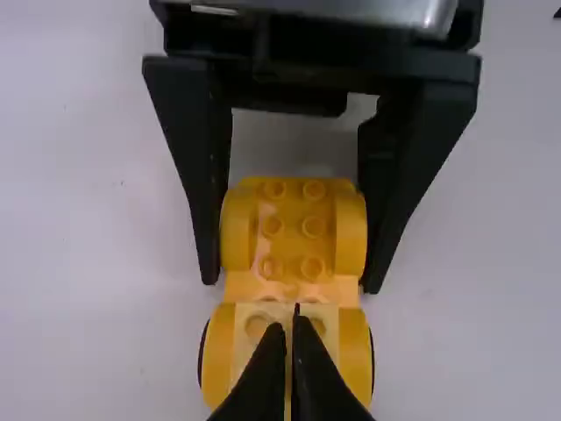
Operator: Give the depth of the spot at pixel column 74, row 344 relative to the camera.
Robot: ~5.8 inches
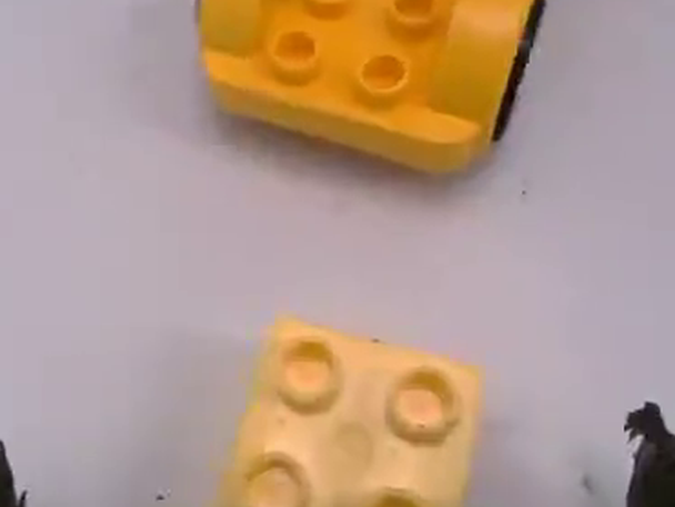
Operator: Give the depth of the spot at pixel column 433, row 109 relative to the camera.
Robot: ~4.7 inches
